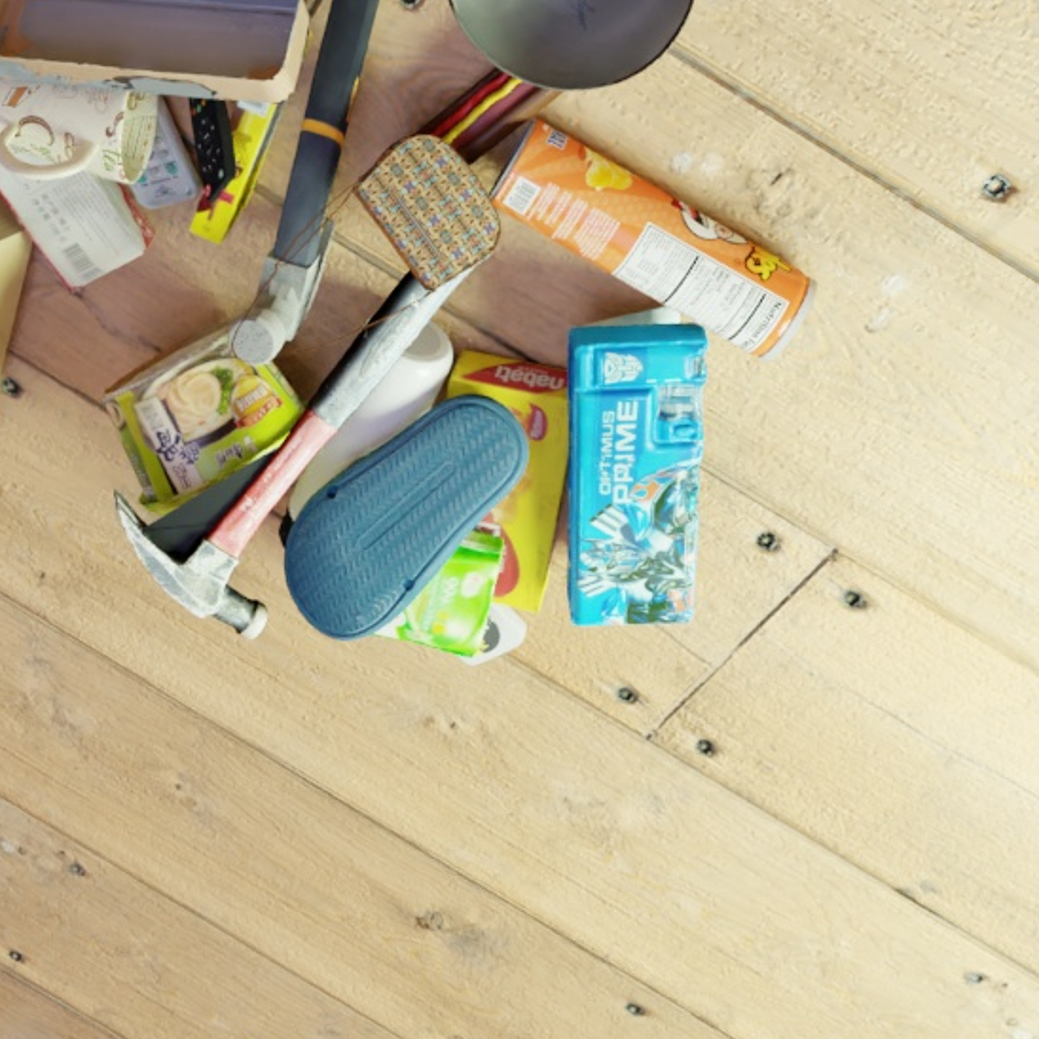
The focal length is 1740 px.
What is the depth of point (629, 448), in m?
1.19
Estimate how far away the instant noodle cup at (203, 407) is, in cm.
126.9
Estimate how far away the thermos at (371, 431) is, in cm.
129.2
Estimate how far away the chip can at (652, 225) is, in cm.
112.8
